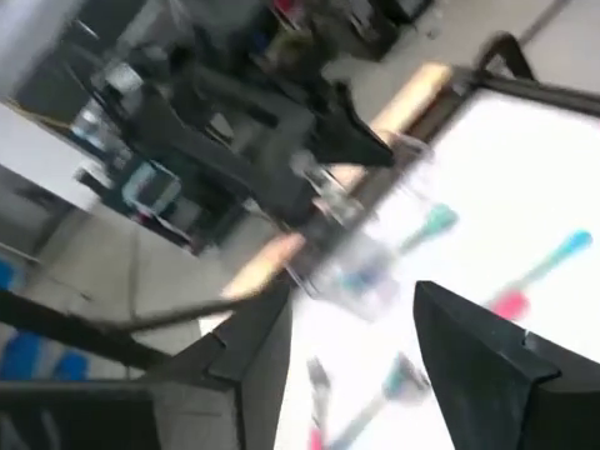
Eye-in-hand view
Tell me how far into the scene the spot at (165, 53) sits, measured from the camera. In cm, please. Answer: 36.9 cm.
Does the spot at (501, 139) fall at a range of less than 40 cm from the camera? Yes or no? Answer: No.
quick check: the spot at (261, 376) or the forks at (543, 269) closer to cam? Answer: The spot at (261, 376).
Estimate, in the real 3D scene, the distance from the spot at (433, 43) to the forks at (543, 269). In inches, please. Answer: 93.4 in.
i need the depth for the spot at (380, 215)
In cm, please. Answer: 67.9 cm.
